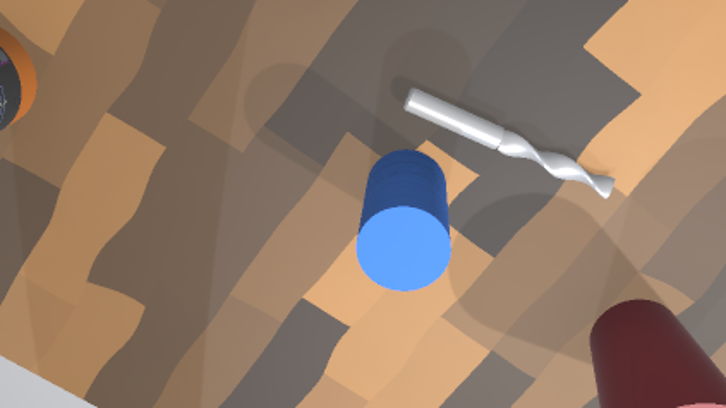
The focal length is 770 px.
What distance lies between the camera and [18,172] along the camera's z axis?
1.278 ft

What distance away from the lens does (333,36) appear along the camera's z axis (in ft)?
1.149

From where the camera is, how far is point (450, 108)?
1.151ft

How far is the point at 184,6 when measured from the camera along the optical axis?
0.350 meters

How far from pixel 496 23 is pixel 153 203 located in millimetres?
191

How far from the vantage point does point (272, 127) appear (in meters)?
0.370

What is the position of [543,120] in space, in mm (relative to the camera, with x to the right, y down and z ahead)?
(86, -40, 359)

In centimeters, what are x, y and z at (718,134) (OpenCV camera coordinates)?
(16.9, -3.3, 35.5)

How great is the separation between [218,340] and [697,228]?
25.7cm

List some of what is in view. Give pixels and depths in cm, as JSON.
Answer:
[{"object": "cylinder", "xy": [404, 222], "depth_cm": 31.1}, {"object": "cup", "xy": [666, 383], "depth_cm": 31.9}]

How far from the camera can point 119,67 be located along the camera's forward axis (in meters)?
0.364

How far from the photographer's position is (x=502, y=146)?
35.6cm

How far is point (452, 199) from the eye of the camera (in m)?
0.379
